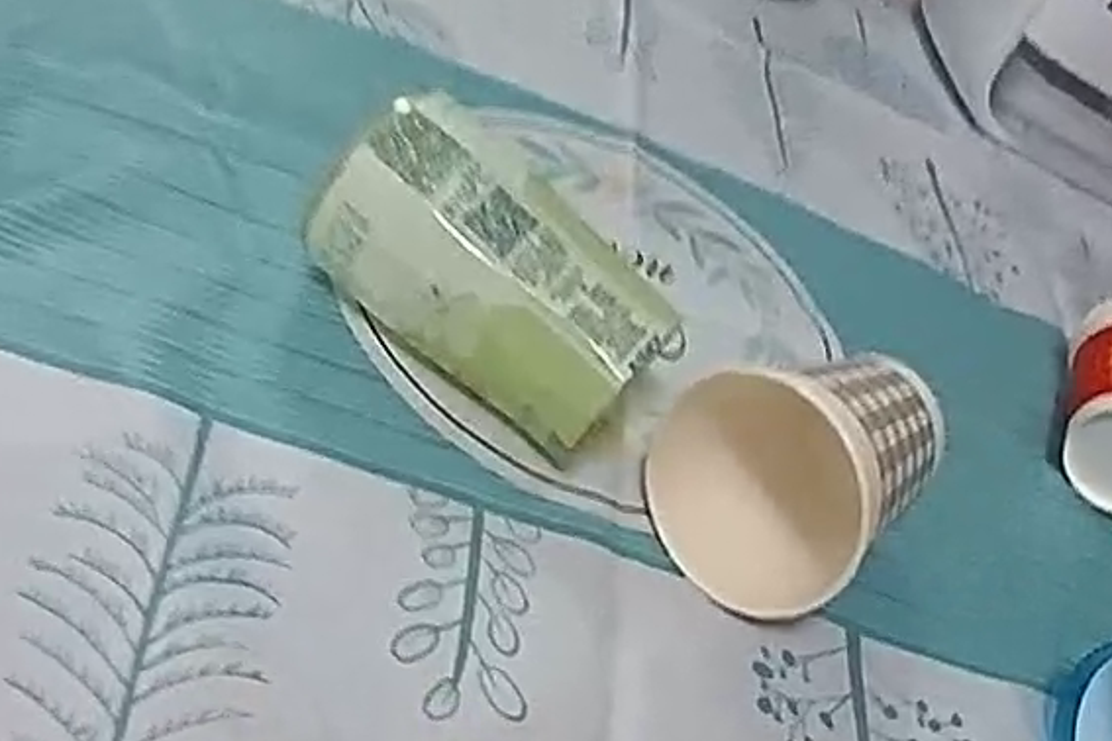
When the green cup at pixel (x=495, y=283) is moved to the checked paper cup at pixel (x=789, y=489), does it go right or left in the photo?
Right

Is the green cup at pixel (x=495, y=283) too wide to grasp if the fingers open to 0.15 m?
Nope

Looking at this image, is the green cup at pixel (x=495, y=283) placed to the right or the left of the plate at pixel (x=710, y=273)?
Left

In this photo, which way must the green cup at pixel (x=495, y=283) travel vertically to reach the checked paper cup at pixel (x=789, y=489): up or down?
Down

